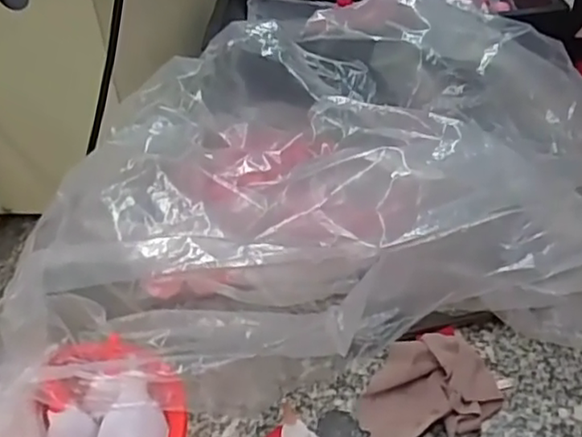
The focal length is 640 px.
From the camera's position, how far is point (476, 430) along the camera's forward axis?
421 mm

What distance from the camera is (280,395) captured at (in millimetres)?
477

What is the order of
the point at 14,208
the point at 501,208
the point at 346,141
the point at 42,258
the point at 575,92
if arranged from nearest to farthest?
1. the point at 42,258
2. the point at 501,208
3. the point at 346,141
4. the point at 575,92
5. the point at 14,208

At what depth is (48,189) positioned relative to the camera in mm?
685

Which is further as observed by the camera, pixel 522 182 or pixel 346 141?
pixel 346 141

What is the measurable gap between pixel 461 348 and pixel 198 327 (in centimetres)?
18.2

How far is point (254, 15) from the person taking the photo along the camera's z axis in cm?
100.3

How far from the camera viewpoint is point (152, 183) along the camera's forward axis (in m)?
0.415

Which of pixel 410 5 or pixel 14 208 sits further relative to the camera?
pixel 14 208

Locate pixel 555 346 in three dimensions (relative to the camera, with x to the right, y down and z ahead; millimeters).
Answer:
(196, 95, 459)

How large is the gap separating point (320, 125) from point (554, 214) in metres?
0.184

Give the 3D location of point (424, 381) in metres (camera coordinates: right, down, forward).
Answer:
(0.095, 0.115, 0.450)

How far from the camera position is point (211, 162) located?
1.456 ft

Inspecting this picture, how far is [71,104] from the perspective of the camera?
62.1 centimetres

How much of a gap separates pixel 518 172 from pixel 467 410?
16.8cm

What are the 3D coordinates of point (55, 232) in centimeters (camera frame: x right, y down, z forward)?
(-14.2, 0.7, 41.7)

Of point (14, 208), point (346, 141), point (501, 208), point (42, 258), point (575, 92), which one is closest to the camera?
point (42, 258)

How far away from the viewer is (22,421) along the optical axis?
15.69 inches

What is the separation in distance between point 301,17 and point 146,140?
0.592 meters

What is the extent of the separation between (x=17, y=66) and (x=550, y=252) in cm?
48.0

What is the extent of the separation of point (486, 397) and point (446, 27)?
36.2 centimetres

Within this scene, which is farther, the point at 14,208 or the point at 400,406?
the point at 14,208

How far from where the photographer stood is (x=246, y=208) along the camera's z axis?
429 mm
